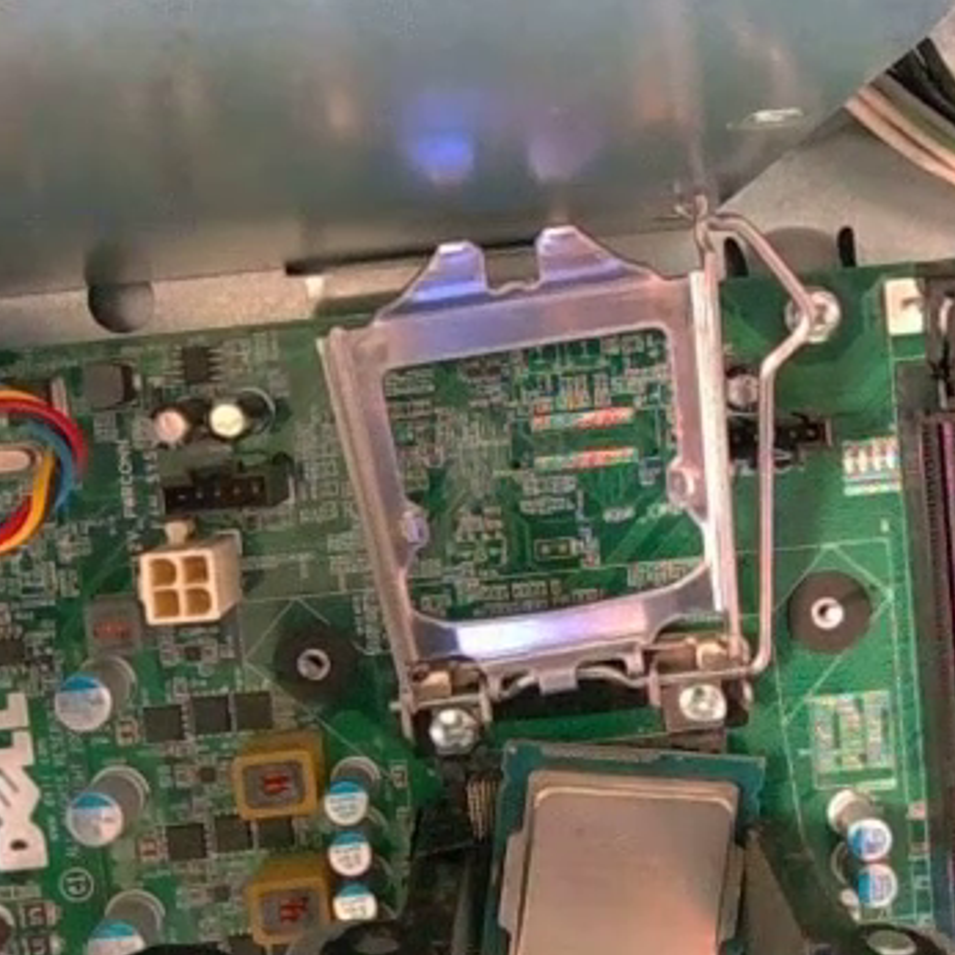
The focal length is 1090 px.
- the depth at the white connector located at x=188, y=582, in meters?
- about 0.147 meters
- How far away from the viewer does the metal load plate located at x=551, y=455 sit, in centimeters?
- about 15.9 centimeters
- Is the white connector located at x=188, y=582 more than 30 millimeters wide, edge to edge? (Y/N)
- N
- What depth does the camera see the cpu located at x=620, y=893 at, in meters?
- about 0.151 meters
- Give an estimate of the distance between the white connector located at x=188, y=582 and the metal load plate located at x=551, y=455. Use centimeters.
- about 5.3 centimeters
